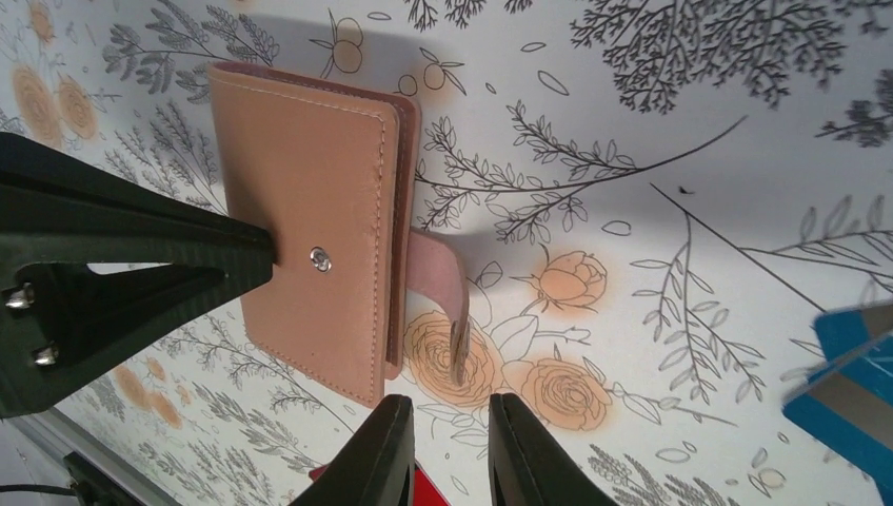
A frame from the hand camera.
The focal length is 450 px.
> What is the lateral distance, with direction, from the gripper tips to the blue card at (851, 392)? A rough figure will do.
That's 9 cm to the right.
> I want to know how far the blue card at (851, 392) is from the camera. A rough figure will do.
10 cm from the camera.
